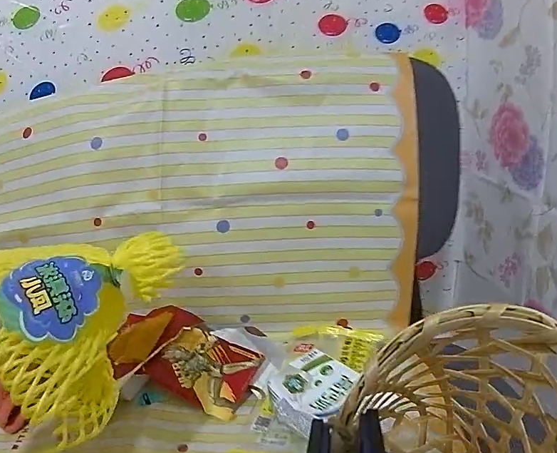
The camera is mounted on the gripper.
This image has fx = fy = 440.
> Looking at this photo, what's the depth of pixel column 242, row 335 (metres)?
Looks like 0.508 metres.
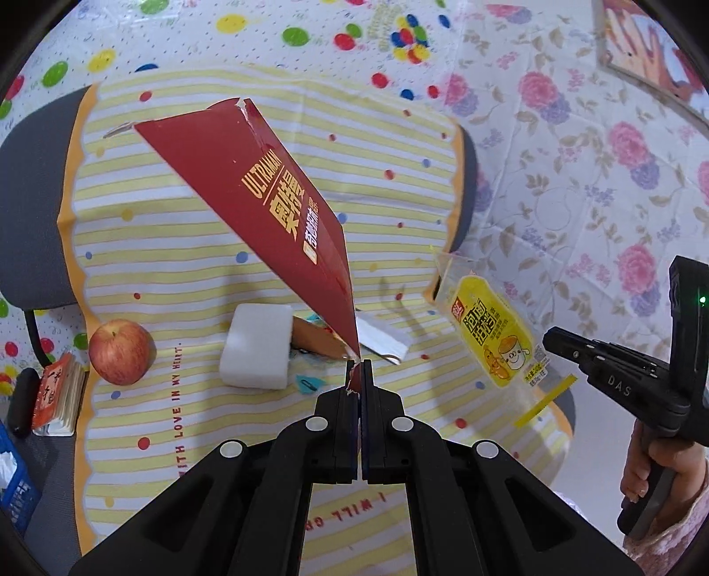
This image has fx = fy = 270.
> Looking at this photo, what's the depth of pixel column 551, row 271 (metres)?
Looks like 0.522 metres.
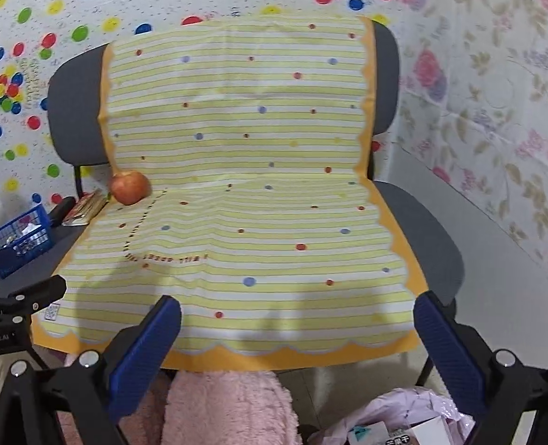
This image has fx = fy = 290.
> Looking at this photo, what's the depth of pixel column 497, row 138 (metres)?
Looks like 0.455 metres.
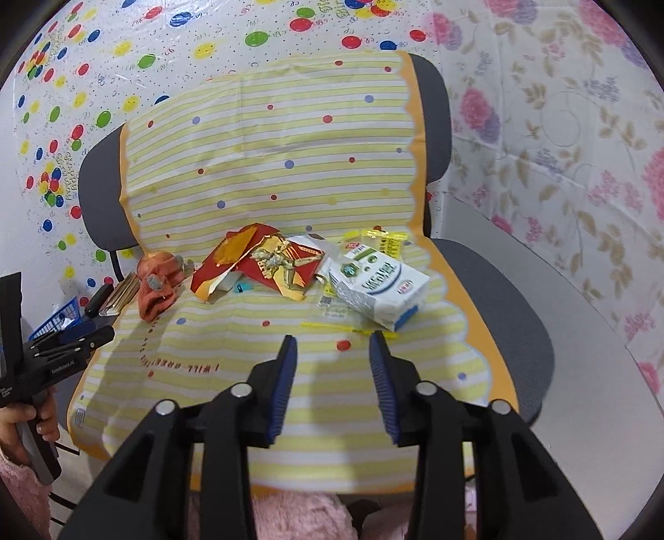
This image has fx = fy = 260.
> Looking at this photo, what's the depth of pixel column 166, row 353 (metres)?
Looks like 0.254 metres.
